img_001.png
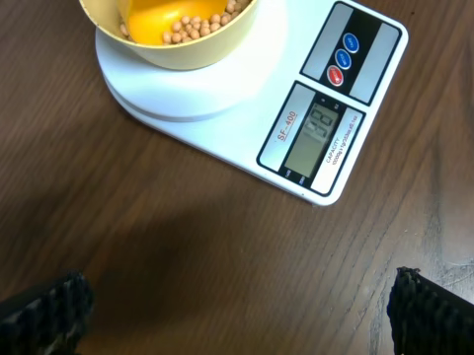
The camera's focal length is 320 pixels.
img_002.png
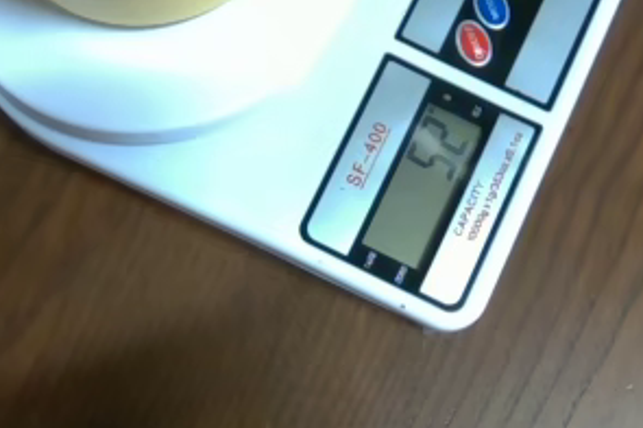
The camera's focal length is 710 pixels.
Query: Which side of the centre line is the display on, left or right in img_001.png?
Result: right
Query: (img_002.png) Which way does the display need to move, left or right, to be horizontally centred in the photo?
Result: left
